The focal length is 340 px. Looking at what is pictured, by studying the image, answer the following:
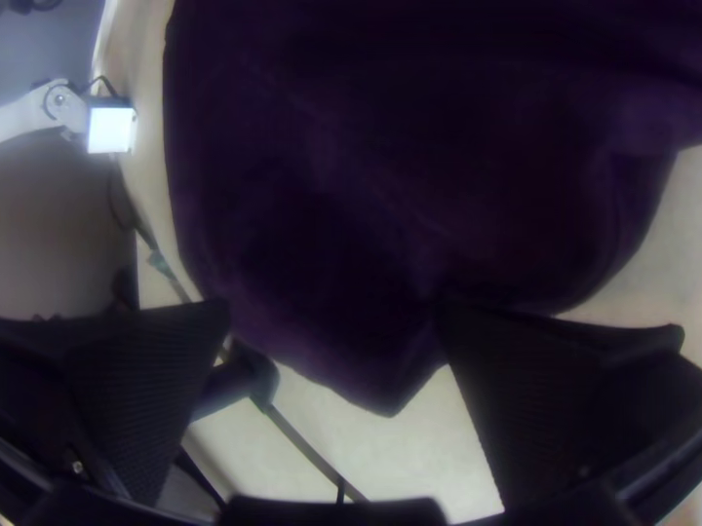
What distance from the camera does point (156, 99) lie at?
255 millimetres

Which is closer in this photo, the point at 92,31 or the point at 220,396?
the point at 220,396

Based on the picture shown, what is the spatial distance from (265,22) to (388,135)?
0.093 meters

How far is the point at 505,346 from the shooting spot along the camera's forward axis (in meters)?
0.072

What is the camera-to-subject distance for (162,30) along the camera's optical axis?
235 millimetres

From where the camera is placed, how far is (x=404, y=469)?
0.153 metres

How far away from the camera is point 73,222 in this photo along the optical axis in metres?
1.055

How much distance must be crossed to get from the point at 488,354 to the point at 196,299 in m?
0.241

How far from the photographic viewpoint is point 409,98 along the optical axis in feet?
0.321

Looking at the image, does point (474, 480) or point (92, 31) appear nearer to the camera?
point (474, 480)

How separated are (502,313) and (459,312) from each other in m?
0.020

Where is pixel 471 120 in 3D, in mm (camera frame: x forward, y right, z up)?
(89, 36, 41)

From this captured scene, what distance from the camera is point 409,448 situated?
14.8cm

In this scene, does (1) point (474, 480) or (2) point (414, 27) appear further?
(1) point (474, 480)

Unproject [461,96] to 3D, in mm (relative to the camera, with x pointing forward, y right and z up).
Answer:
(88, 34, 49)

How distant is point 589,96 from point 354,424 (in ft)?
0.584

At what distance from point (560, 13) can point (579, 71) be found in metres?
0.025

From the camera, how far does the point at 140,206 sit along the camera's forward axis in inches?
12.56

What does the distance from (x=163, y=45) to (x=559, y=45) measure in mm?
330

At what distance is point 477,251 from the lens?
0.321 ft

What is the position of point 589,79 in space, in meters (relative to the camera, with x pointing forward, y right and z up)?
(0.064, 0.067, 0.048)

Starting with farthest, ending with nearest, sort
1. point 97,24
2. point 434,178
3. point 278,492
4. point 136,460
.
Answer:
point 97,24, point 278,492, point 434,178, point 136,460

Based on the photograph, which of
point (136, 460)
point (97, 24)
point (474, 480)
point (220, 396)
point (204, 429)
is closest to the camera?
point (136, 460)
